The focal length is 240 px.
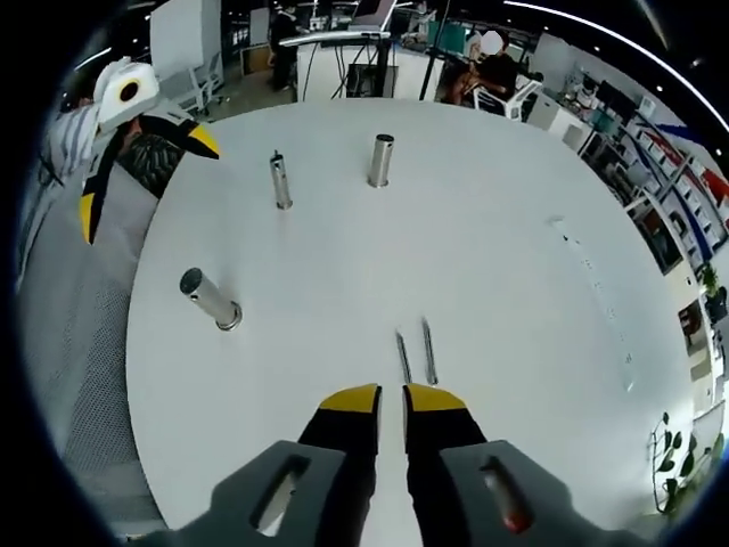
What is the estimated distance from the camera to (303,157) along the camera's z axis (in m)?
0.29

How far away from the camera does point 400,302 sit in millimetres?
202

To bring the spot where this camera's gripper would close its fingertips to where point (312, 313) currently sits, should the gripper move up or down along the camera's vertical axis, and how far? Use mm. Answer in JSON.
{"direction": "up", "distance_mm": 34}

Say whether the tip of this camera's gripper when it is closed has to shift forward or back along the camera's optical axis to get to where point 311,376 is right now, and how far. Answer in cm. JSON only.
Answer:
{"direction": "forward", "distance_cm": 3.7}

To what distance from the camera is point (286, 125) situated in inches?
13.71

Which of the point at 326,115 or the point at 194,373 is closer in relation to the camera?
the point at 194,373

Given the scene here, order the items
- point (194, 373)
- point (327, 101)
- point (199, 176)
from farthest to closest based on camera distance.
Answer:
1. point (327, 101)
2. point (199, 176)
3. point (194, 373)

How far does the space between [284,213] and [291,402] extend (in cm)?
18.6

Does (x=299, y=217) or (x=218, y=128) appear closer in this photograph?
(x=299, y=217)

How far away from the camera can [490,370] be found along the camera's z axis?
180 millimetres

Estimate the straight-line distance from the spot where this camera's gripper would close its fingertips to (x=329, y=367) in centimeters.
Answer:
5.9

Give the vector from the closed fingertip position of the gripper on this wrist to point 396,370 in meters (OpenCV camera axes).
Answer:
(0.009, 0.007, 0.047)

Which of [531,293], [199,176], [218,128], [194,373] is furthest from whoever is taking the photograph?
[218,128]

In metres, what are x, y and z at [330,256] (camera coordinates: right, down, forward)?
(-0.044, -0.020, 0.217)

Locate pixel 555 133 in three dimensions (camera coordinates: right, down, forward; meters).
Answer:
(2.348, -1.948, 2.141)

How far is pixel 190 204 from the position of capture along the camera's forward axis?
0.762 ft

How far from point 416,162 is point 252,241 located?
245mm

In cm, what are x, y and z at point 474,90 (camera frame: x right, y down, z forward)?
(80.8, -161.2, 147.5)

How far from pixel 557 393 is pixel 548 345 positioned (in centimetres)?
5.2

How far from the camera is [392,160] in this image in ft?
1.02

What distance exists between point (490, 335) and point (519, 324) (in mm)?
40

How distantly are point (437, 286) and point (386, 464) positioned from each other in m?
0.16

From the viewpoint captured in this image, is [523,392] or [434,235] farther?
[434,235]

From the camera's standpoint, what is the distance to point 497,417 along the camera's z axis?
159 mm

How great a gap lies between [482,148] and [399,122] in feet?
0.55

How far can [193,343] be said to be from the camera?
0.511 feet

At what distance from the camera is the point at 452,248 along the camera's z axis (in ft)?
0.79
